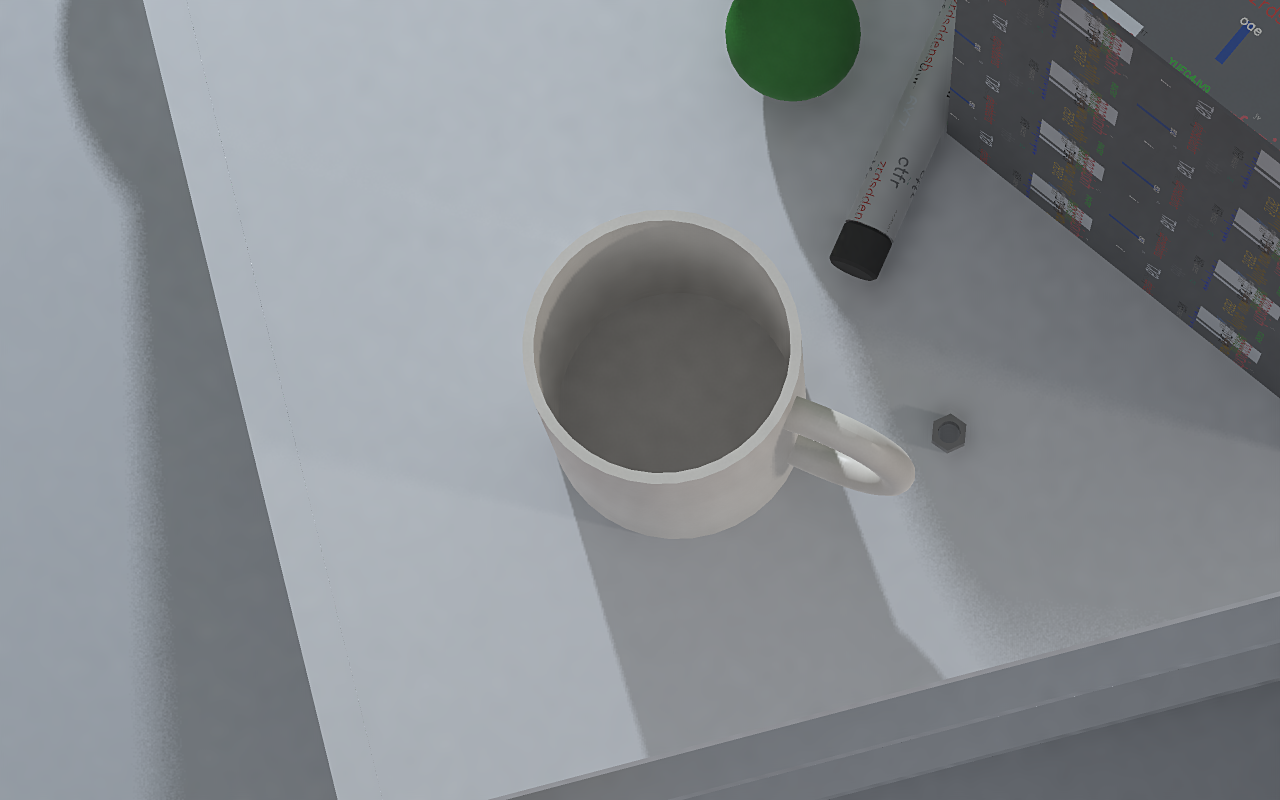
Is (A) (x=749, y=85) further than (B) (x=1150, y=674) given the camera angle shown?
No

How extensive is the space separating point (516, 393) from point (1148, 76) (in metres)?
0.271

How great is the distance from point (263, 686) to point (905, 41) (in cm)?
40.0

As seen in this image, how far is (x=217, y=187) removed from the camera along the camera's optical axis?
4.074ft

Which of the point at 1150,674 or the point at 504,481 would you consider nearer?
the point at 504,481

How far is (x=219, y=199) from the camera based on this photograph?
1.241 m

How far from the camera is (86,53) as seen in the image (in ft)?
5.087

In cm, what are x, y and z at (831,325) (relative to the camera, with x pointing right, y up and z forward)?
(5.6, 2.2, 122.5)

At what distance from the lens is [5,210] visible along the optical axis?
5.056ft

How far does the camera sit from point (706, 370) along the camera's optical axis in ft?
4.003

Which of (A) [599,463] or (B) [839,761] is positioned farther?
(B) [839,761]

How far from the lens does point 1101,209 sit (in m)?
1.174

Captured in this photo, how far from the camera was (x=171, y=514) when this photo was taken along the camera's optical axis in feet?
4.977

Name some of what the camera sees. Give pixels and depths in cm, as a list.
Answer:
- ball (792, 45): 120.2 cm

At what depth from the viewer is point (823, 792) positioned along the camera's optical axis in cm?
147.3

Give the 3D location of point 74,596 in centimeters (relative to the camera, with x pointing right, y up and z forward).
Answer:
(-20.6, -7.1, 151.3)

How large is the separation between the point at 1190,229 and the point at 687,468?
6.97 inches

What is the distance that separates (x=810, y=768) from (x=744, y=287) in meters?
0.335
